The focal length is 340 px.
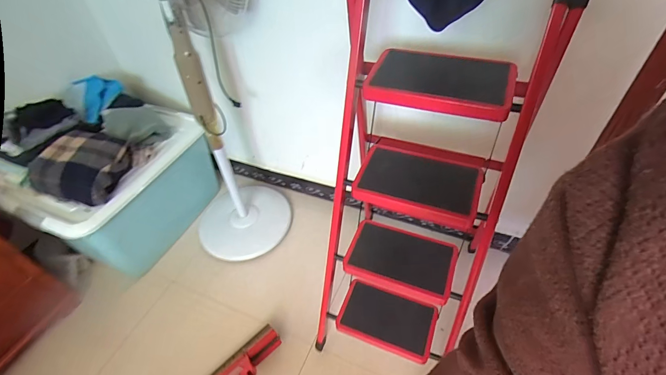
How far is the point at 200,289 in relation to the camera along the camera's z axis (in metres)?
1.268

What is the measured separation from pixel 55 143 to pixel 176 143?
1.178ft

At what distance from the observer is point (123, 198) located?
1.137 m

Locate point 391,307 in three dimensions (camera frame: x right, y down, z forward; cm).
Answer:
(17.1, 35.3, 100.4)

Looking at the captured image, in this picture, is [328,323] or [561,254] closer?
[561,254]

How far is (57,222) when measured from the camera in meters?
1.026

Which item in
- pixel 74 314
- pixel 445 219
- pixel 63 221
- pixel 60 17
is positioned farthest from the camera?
pixel 60 17

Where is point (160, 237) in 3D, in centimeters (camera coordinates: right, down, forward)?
(-66.5, 19.2, 131.7)

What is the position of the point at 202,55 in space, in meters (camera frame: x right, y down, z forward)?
(-0.430, -0.433, 1.125)

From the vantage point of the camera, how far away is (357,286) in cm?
102.1

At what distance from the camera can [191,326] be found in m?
1.192

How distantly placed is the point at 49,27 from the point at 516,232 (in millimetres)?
1944

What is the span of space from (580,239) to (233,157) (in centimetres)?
152.7

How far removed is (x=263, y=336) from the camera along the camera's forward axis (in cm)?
107.4

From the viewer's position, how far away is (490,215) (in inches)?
27.17

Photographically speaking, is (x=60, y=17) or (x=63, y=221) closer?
(x=63, y=221)

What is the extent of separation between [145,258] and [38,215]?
0.351m

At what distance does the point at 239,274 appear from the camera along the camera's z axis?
1.291 metres

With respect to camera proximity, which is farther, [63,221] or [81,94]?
[81,94]

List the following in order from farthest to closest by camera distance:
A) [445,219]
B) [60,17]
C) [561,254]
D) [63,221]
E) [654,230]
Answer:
[60,17] > [63,221] > [445,219] > [561,254] > [654,230]

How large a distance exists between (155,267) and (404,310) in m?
0.948

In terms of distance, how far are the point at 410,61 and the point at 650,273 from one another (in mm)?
657

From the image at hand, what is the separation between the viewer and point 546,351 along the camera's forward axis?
0.176m
